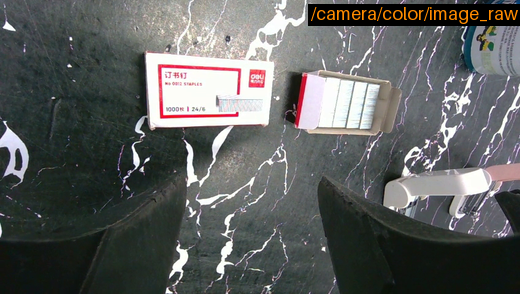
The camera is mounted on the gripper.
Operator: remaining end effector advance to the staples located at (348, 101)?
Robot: 6.9 centimetres
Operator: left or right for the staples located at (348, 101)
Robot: Right
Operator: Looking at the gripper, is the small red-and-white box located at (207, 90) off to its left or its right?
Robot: Left
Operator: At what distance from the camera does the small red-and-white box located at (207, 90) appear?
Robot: 14.0 centimetres
